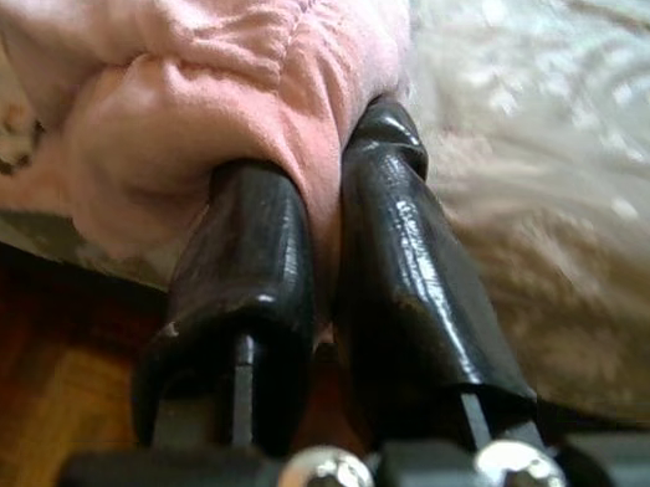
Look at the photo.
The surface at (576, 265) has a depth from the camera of 17.1 inches.
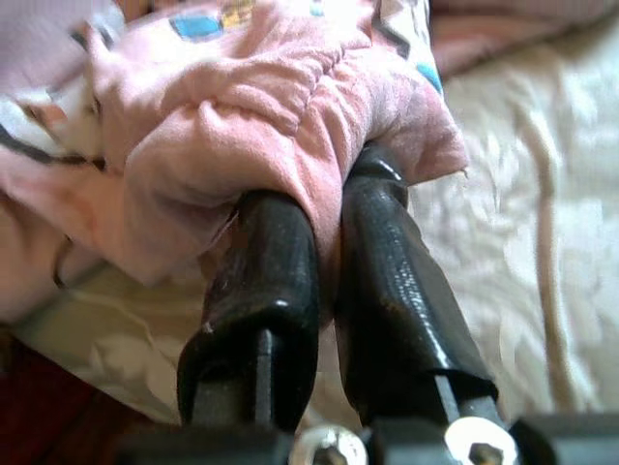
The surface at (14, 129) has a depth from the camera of 11.8 inches.
